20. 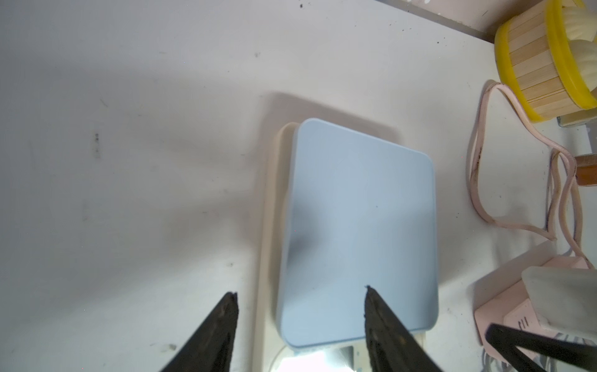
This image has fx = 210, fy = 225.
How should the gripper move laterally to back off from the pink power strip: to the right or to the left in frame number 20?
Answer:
Left
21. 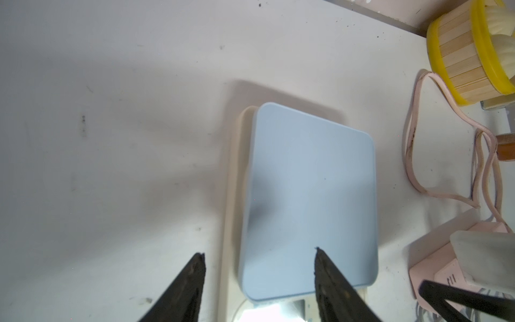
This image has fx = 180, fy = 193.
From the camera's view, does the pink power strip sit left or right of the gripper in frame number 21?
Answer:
Right
